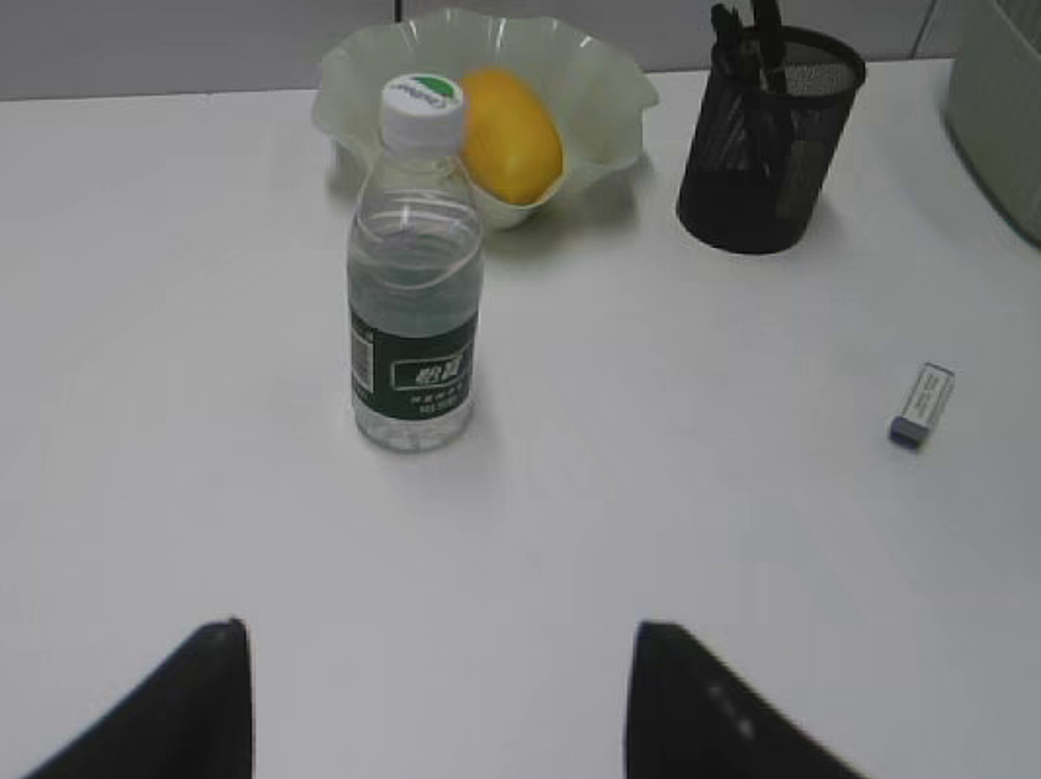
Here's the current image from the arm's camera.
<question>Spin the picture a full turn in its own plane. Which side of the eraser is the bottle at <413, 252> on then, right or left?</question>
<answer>Left</answer>
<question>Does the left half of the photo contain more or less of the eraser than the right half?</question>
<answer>Less</answer>
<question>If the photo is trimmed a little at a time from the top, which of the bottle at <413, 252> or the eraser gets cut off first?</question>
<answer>The bottle</answer>
